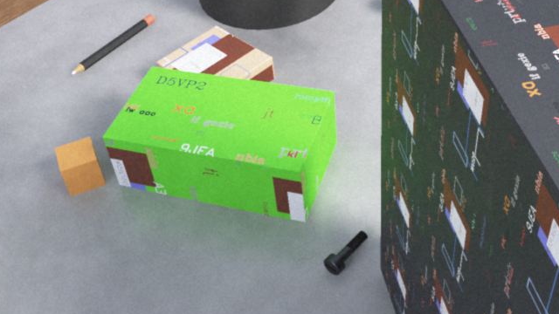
How far is the pencil at (114, 44) from me, looking through this camera?
77.7 cm

Would you say the spot at pixel (463, 17) or the bolt at (339, 259) is farther from the camera?
The bolt at (339, 259)

Estimate the real-world distance between the spot at pixel (62, 156) and the pencil at (114, 44).
19.7 cm

Identify the one closer to the camera: the spot at pixel (304, 30) or the spot at pixel (333, 258).
The spot at pixel (333, 258)

For this image, determine the depth of the spot at pixel (514, 159).
24.2 cm

the block at (79, 167) vs the spot at pixel (264, 26), which is further away
The spot at pixel (264, 26)

Camera-to-box at (225, 141) range?
57.5 cm

I want to know how far the spot at pixel (62, 156) is from the camera.
62.3 cm

